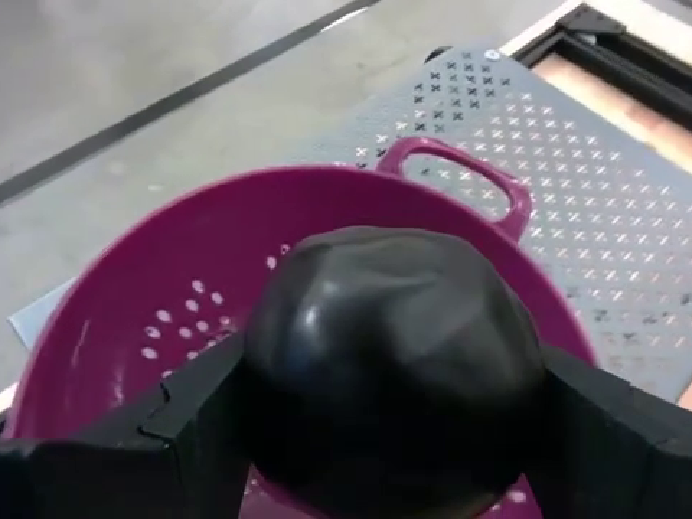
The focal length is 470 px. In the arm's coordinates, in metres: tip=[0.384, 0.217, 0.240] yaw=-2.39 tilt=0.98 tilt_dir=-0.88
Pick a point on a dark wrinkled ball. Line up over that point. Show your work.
Dark wrinkled ball: at (392, 366)
Where the gripper would land: (380, 345)
Error right in the picture ≈ -0.004 m
Error up in the picture ≈ -0.019 m
Picture right, in the arm's axes = (cos(yaw), sin(yaw)) = (cos(-2.39), sin(-2.39)) = (-0.731, -0.683)
Picture up, in the arm's axes = (-sin(yaw), cos(yaw)) = (0.683, -0.731)
Move = error right * picture right + error up * picture up = -0.004 * (-0.731, -0.683) + (-0.019) * (0.683, -0.731) = (-0.010, 0.017) m
Goal = tip + move = (0.384, 0.217) + (-0.010, 0.017) = (0.374, 0.234) m
Length of the move = sqrt((-0.010)^2 + 0.017^2) = 0.01972 m
Lined up before the move (within 0.02 m)? 0.01972 < 0.02, so yes
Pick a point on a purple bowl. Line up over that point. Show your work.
Purple bowl: at (131, 302)
Where the gripper would land: (380, 345)
Error right in the picture ≈ -0.073 m
Error up in the picture ≈ 0.030 m
Picture right, in the arm's axes = (cos(yaw), sin(yaw)) = (cos(-2.39), sin(-2.39)) = (-0.731, -0.683)
Picture up, in the arm's axes = (-sin(yaw), cos(yaw)) = (0.683, -0.731)
Move = error right * picture right + error up * picture up = -0.073 * (-0.731, -0.683) + 0.030 * (0.683, -0.731) = (0.074, 0.028) m
Goal = tip + move = (0.384, 0.217) + (0.074, 0.028) = (0.458, 0.245) m
Length of the move = sqrt(0.074^2 + 0.028^2) = 0.079 m
Lined up before the move (within 0.02 m)? 0.079 >= 0.02, so no
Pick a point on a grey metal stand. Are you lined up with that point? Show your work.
Grey metal stand: at (622, 216)
Where the gripper would land: (380, 345)
Error right in the picture ≈ 0.145 m
Error up in the picture ≈ 0.113 m
Picture right, in the arm's axes = (cos(yaw), sin(yaw)) = (cos(-2.39), sin(-2.39)) = (-0.731, -0.683)
Picture up, in the arm's axes = (-sin(yaw), cos(yaw)) = (0.683, -0.731)
Move = error right * picture right + error up * picture up = 0.145 * (-0.731, -0.683) + 0.113 * (0.683, -0.731) = (-0.029, -0.182) m
Goal = tip + move = (0.384, 0.217) + (-0.029, -0.182) = (0.355, 0.035) m
Length of the move = sqrt((-0.029)^2 + (-0.182)^2) = 0.184 m
Lined up (within 0.02 m)? 0.184 >= 0.02, so no
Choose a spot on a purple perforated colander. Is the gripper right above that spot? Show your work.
Purple perforated colander: at (160, 289)
Where the gripper would land: (380, 345)
Error right in the picture ≈ -0.066 m
Error up in the picture ≈ 0.037 m
Picture right, in the arm's axes = (cos(yaw), sin(yaw)) = (cos(-2.39), sin(-2.39)) = (-0.731, -0.683)
Picture up, in the arm's axes = (-sin(yaw), cos(yaw)) = (0.683, -0.731)
Move = error right * picture right + error up * picture up = -0.066 * (-0.731, -0.683) + 0.037 * (0.683, -0.731) = (0.074, 0.018) m
Goal = tip + move = (0.384, 0.217) + (0.074, 0.018) = (0.458, 0.235) m
Length of the move = sqrt(0.074^2 + 0.018^2) = 0.076 m
Lined up (within 0.02 m)? 0.076 >= 0.02, so no
